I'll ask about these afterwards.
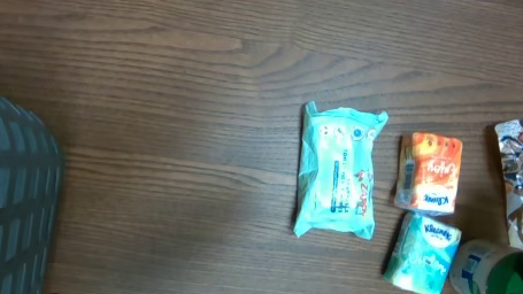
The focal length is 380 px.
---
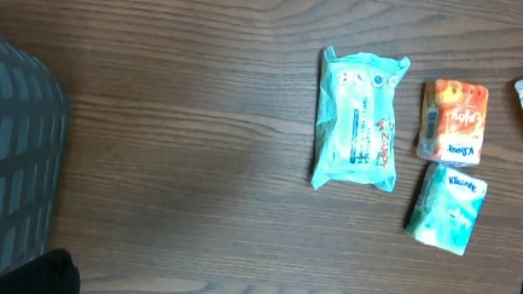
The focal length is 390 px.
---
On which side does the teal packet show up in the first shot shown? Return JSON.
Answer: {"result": "right"}
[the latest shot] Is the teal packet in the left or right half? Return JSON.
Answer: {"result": "right"}
